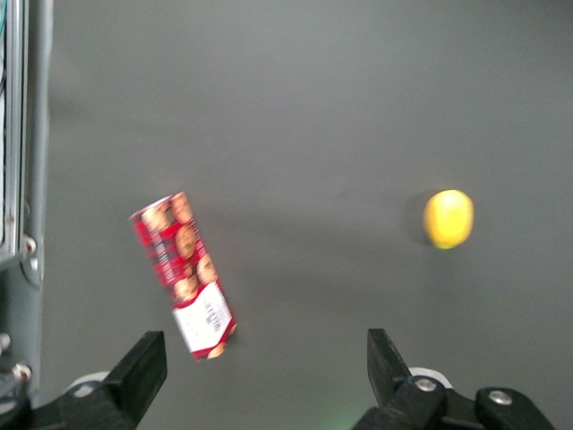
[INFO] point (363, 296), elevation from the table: 0 millimeters
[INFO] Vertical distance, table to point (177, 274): 76 millimeters
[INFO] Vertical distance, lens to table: 516 millimeters
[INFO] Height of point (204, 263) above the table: 16 millimeters
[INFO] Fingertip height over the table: 372 millimeters
